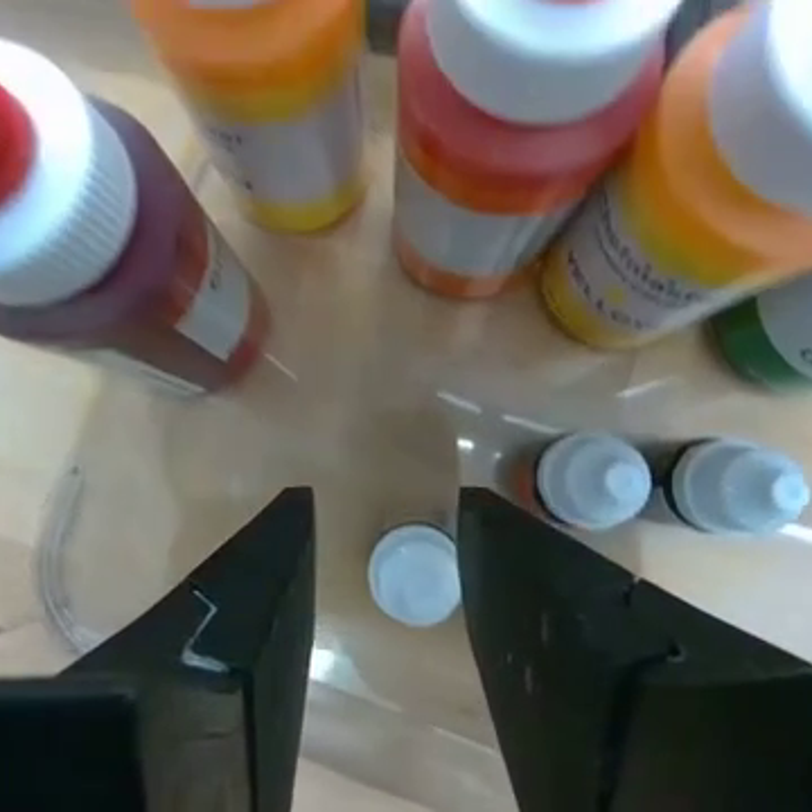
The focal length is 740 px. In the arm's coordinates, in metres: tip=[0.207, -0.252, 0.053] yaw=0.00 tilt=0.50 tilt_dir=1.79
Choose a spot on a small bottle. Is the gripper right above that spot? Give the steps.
Small bottle: at (731, 488)
Where the gripper would land: (405, 516)
Gap right in the image ≈ 0.057 m
Gap up in the image ≈ 0.006 m
Image right, in the arm's axes = (cos(yaw), sin(yaw)) = (cos(0.00), sin(0.00)) = (1.000, 0.000)
Image up, in the arm's axes = (-sin(yaw), cos(yaw)) = (0.000, 1.000)
Move = gap right * image right + gap up * image up = 0.057 * (1.000, 0.000) + 0.006 * (0.000, 1.000) = (0.057, 0.006) m
Target = tip + move = (0.207, -0.252) + (0.057, 0.006) = (0.264, -0.246) m
Distance to move = sqrt(0.057^2 + 0.006^2) = 0.057 m
Lined up (within 0.02 m)? 0.057 >= 0.02, so no
